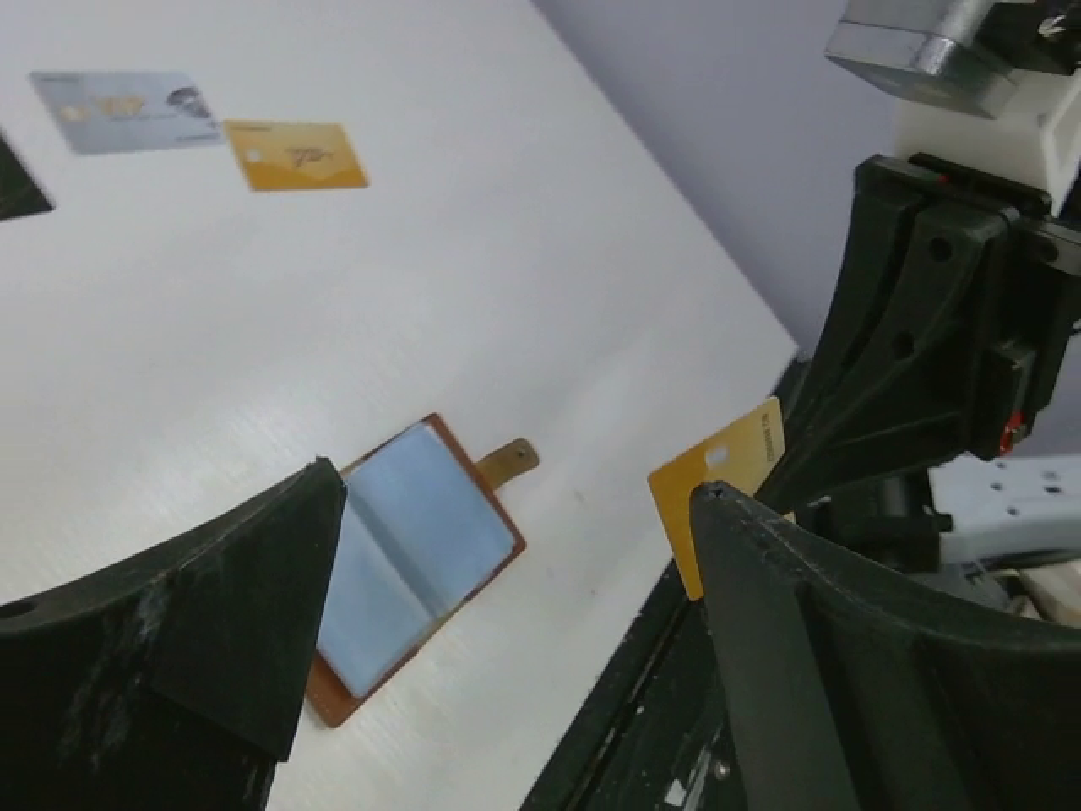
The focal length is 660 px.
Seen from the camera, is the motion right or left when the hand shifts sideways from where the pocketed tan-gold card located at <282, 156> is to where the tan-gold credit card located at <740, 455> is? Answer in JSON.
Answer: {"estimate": "right"}
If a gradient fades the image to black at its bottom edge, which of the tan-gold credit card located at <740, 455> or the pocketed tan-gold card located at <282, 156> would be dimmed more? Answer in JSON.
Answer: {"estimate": "the tan-gold credit card"}
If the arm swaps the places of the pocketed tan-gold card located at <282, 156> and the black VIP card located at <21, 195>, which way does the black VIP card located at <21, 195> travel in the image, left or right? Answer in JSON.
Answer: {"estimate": "right"}
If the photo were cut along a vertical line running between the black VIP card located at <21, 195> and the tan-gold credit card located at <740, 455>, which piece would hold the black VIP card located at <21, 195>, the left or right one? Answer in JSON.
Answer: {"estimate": "left"}
